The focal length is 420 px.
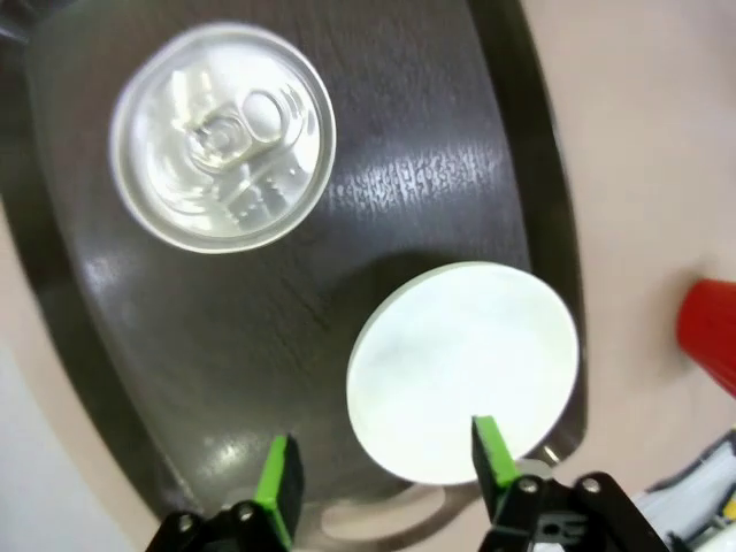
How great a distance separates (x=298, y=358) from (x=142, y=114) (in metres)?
0.17

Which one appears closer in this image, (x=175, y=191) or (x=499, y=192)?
(x=175, y=191)

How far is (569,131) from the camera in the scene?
212mm

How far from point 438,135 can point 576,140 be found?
0.09m

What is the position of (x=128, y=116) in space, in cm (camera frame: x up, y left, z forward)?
(3.6, 5.3, 7.6)

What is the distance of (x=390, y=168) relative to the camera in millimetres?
202

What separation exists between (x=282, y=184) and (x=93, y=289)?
6.96 inches

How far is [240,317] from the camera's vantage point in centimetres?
21.1

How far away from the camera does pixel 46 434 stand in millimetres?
218

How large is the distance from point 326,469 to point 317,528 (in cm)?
4.7

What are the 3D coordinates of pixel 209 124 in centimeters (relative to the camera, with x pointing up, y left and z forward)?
(3.3, 3.3, 7.9)

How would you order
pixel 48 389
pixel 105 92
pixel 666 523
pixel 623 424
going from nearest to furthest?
pixel 105 92 → pixel 48 389 → pixel 623 424 → pixel 666 523

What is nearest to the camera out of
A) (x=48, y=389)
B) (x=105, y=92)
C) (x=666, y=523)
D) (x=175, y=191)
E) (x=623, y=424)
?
(x=175, y=191)

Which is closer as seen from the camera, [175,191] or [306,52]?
[175,191]

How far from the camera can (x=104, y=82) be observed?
171mm

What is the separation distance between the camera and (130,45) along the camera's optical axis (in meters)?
0.17

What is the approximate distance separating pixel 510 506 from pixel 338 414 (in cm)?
16.0

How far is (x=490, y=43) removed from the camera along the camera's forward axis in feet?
0.62

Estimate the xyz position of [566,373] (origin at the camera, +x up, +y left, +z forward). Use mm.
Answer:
(-45, -97, 186)

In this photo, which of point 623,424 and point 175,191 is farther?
point 623,424

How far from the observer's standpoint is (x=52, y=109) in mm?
169

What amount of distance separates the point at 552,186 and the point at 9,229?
0.31 m

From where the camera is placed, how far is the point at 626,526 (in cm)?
6.8
